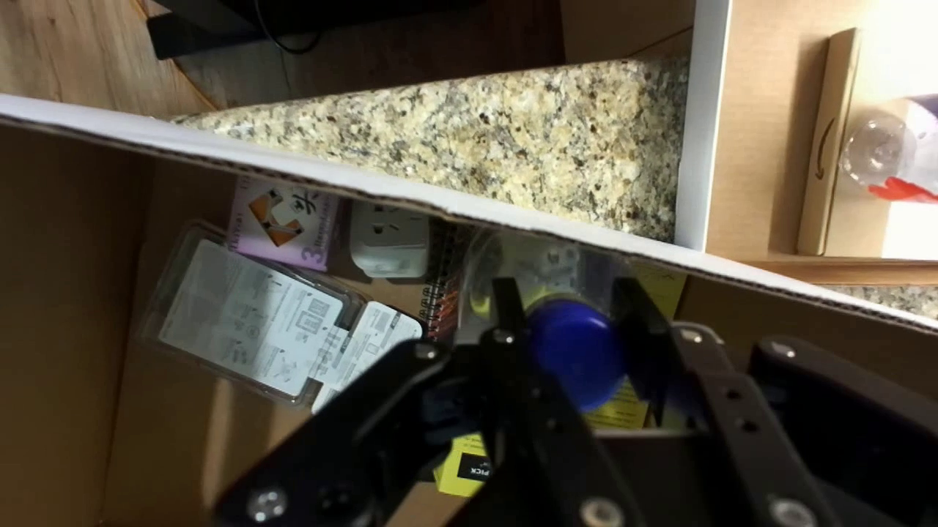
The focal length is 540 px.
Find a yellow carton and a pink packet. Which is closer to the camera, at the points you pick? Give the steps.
Yellow carton: pixel (464, 472), depth ~ 39.3 cm
Pink packet: pixel (282, 220), depth ~ 32.4 cm
Compare the depths: 32.4 < 39.3
Closer: pink packet
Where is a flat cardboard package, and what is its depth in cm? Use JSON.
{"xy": [836, 103], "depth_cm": 39.0}
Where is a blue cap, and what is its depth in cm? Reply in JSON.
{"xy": [579, 367], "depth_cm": 15.2}
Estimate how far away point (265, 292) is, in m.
0.37
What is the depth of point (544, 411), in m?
0.09
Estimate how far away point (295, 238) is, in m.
0.33
